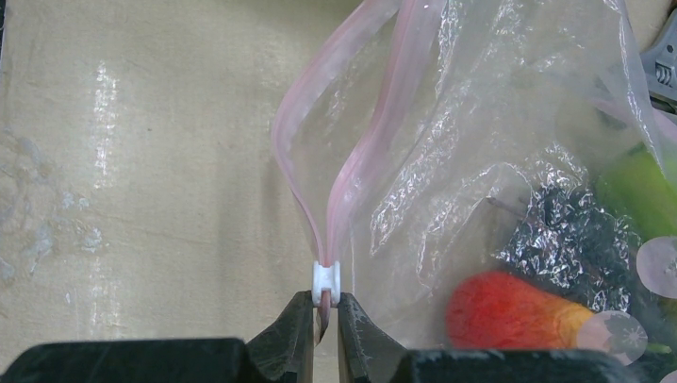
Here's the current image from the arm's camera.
[request] Depth of pixel x=384, y=141 from the viewer, in inches? Round it. Digits only.
[reply] 7
[request] For this image, determine the depth of pixel x=562, y=86. [inches] Round it. Digits only.
[reply] 11
[request] Looking at this photo, what's the depth of pixel x=504, y=77, in inches? Round it. Digits only.
[reply] 11
[request] What's the camera's distance to pixel x=268, y=346, in inches? Round it. Digits only.
[reply] 3
[request] I'd like the distance from the camera to pixel x=149, y=95. [inches] Round it. Digits only.
[reply] 9
[request] does pixel x=434, y=74 exceed 20 in in distance from the camera
(yes/no)
[reply] no
